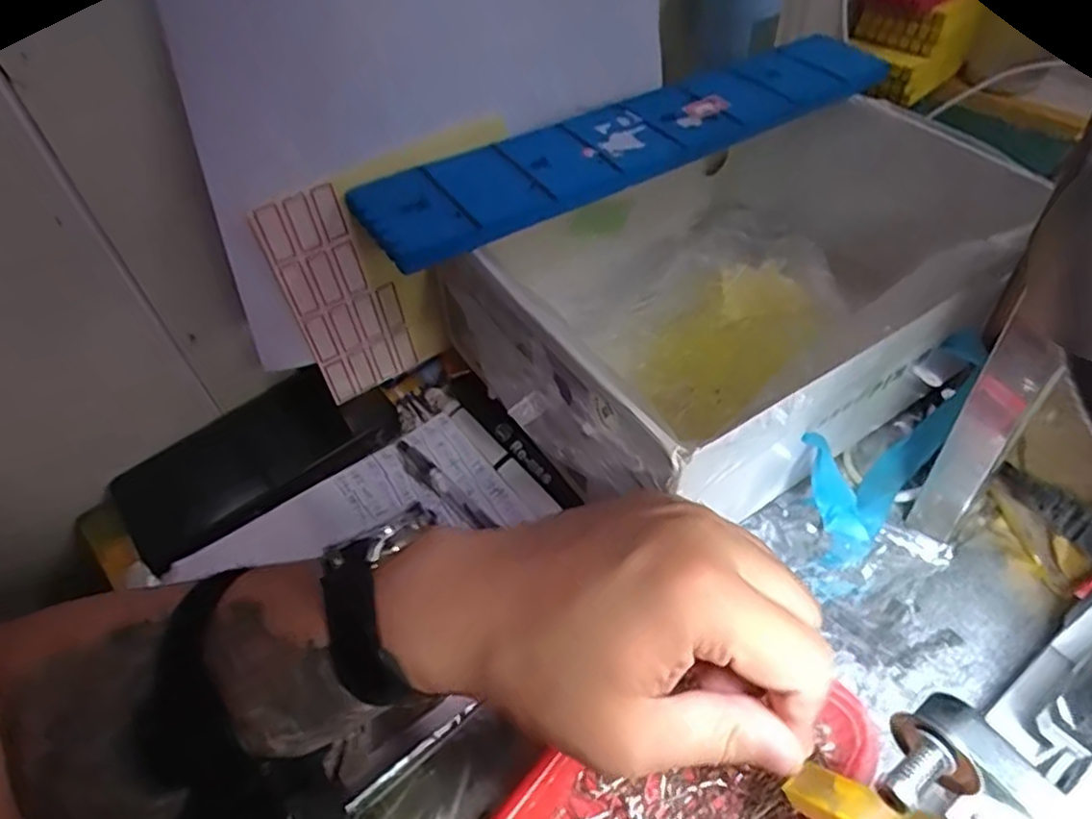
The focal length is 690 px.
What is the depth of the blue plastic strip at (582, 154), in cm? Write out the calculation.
Edge pixels: (370, 236), (872, 55)
Real size ≈ 31.2 cm
Size in pixels = √((872 - 370)² + (236 - 55)²) = 534 px
Depth = focal length × real size / size in pixels = 690 × 31.2 / 534 = 40.3 cm
